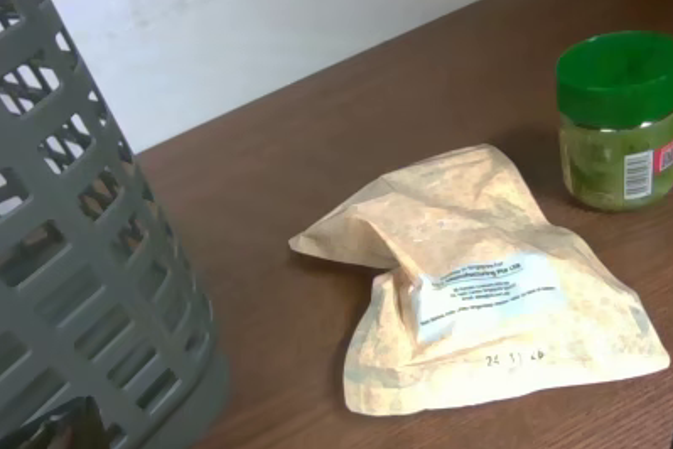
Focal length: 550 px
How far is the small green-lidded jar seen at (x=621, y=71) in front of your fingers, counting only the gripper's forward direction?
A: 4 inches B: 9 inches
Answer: B
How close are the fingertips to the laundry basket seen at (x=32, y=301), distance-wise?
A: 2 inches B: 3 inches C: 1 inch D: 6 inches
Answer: D
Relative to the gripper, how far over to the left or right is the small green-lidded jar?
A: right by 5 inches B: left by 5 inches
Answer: A
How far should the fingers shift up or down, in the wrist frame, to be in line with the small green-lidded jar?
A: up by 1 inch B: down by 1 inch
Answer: A
